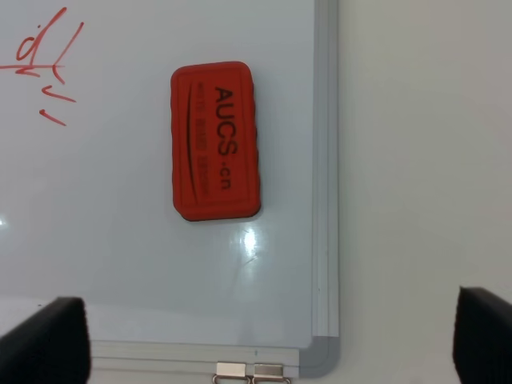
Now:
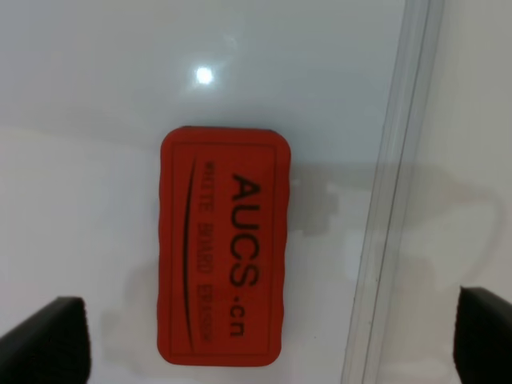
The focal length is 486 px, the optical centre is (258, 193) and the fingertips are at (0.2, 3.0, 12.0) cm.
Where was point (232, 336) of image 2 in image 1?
[223, 189]
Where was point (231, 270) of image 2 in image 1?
[219, 145]
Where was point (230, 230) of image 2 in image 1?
[216, 120]
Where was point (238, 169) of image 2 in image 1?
[218, 84]
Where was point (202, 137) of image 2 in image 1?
[194, 69]
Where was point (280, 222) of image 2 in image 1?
[247, 111]
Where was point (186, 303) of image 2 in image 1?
[190, 170]
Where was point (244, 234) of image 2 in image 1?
[225, 121]
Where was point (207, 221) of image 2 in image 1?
[201, 117]
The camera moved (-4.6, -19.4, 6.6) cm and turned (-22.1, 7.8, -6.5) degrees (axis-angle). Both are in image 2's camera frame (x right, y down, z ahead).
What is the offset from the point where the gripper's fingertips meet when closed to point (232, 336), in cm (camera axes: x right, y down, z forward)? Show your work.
Same point in image 1: (223, 189)
Lens distortion: small
With the camera's turn undone = (223, 189) rotated by (22.1, -7.8, 6.5) degrees = (161, -20)
Parallax in y = -20 - 336 = -356 px
Pixels from centre = -20 - 193 = -213 px
Depth = (focal length * move down - pixels from centre * move ahead) / parallax = (486 * (-19.4) - (-213) * 6.6) / (-356) = (-9428.4 - (-1405.8)) / (-356) = -8022.6 / (-356) = 22.5 cm
Right of the camera = (x - centre x) * depth / focal length = (232 - 258) * 22.5 / 486 = -1.2 cm
Down from the camera = (y - centre y) * depth / focal length = (336 - 193) * 22.5 / 486 = 6.6 cm
From the fingertips = (right, down, depth) - fingertips = (-1.2, 6.6, 22.5) - (0.2, 3.0, 12.0) = (-1.4, 3.6, 10.5) cm
Between the fingers? no
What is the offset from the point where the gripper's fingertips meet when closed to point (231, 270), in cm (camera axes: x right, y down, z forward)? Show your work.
Same point in image 1: (219, 145)
Lens distortion: small
With the camera's turn undone = (219, 145) rotated by (22.1, -7.8, 6.5) degrees = (160, -75)
Parallax in y = -75 - 270 = -345 px
Pixels from centre = -75 - 193 = -268 px
Depth = (focal length * move down - pixels from centre * move ahead) / parallax = (486 * (-19.4) - (-268) * 6.6) / (-345) = (-9428.4 - (-1768.8)) / (-345) = -7659.6 / (-345) = 22.2 cm
Right of the camera = (x - centre x) * depth / focal length = (231 - 258) * 22.2 / 486 = -1.2 cm
Down from the camera = (y - centre y) * depth / focal length = (270 - 193) * 22.2 / 486 = 3.5 cm
From the fingertips = (right, down, depth) - fingertips = (-1.2, 3.5, 22.2) - (0.2, 3.0, 12.0) = (-1.4, 0.5, 10.2) cm
Between the fingers? no
